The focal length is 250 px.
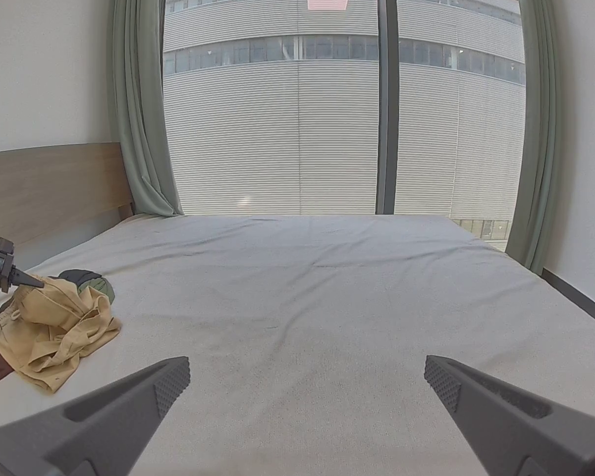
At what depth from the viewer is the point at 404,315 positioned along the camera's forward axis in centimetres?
54.6

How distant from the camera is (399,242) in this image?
98.8 centimetres

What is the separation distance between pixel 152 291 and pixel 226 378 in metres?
0.399

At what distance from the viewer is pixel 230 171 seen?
4.968 feet

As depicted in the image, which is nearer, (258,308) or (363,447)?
(363,447)

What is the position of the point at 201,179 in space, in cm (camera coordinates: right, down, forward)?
(-60.4, -36.6, 152.4)

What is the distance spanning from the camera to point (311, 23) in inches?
48.40

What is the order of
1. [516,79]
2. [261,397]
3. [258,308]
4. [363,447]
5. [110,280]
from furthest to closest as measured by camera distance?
1. [516,79]
2. [110,280]
3. [258,308]
4. [261,397]
5. [363,447]

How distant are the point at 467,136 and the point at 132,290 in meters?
1.771

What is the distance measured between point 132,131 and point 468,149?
1987 millimetres

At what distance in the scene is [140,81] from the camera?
3.887 ft

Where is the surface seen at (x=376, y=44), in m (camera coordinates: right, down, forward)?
(0.470, -1.158, 1.255)

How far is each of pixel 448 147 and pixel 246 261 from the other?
4.254 ft

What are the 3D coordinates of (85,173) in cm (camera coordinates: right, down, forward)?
(-112.6, -33.5, 109.3)

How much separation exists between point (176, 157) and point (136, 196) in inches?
13.69

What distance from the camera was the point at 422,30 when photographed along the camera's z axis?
1.105m

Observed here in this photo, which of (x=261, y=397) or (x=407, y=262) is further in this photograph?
(x=407, y=262)

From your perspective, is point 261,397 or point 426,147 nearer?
point 261,397

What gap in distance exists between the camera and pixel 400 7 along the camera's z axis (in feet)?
3.533

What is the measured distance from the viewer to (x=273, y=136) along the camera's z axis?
4.762 feet

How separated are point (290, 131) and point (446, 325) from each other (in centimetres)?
131.0

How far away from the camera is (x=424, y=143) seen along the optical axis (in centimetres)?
130.9

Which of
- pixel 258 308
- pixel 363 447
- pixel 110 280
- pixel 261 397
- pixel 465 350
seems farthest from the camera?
pixel 110 280
